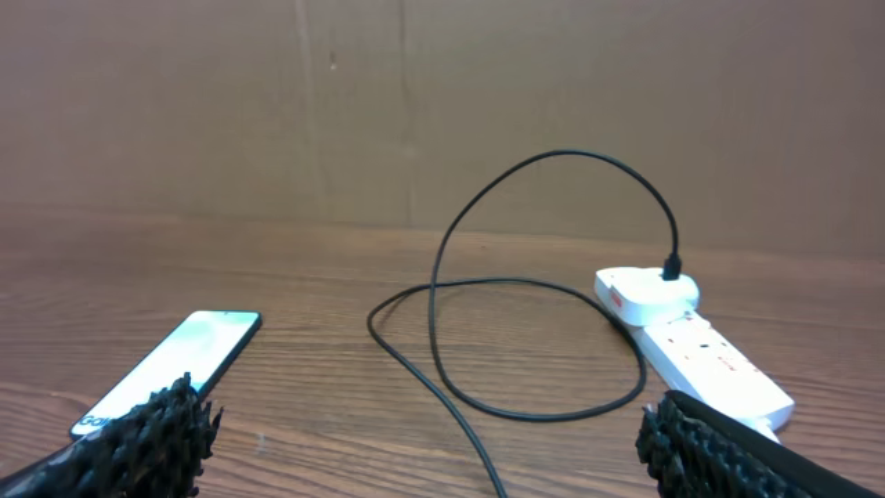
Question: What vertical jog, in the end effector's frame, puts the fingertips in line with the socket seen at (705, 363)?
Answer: down by 14.8 centimeters

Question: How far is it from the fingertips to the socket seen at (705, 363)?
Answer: 31.9 centimeters

